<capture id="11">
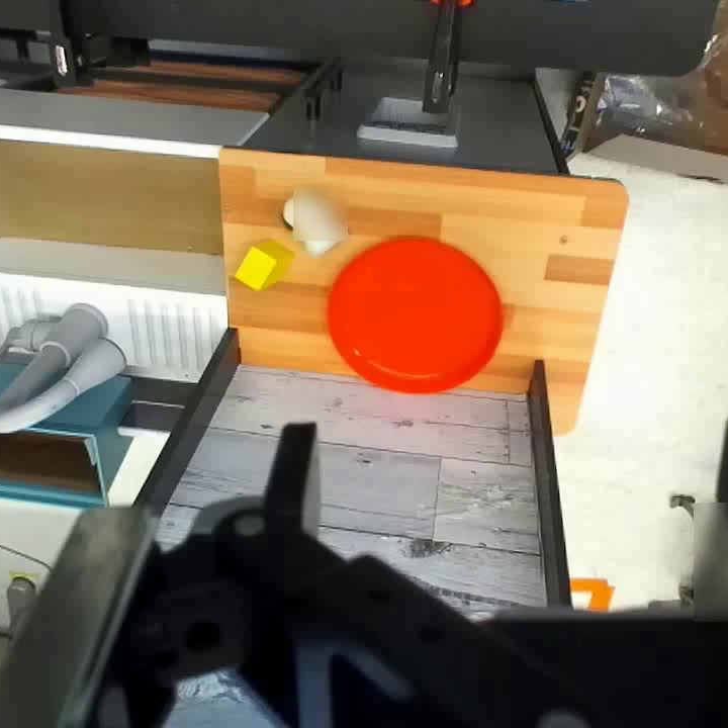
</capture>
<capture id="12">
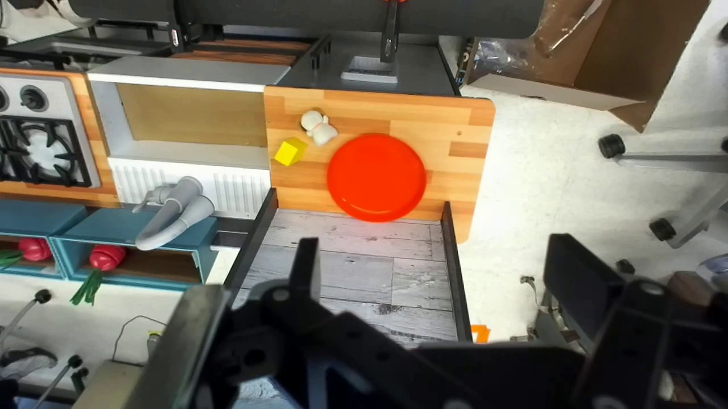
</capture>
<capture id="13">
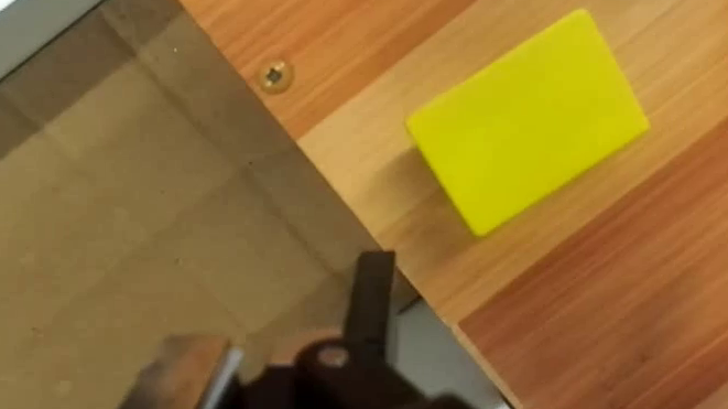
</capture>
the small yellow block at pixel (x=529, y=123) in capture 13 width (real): 3cm
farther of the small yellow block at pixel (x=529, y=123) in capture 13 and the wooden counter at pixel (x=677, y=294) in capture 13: the wooden counter
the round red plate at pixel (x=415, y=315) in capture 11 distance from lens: 77cm
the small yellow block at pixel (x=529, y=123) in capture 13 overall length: 4cm
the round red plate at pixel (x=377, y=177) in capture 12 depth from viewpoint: 77cm
